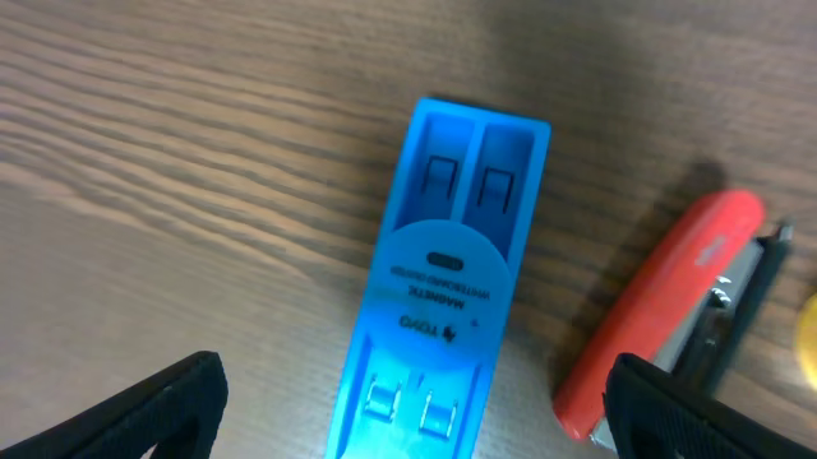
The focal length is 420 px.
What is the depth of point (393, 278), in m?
0.146
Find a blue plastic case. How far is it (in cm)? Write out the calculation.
Position in the image: (438, 297)
Endpoints: (370, 273), (509, 308)
Size in the image = √((509 − 370)² + (308 − 273)²) = 143 px
True size ≈ 4.9 cm
Distance from the camera = focal length × true size / size in the image = 420 × 4.9 / 143 = 14.4 cm
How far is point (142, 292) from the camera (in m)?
0.189
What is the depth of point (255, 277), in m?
0.183
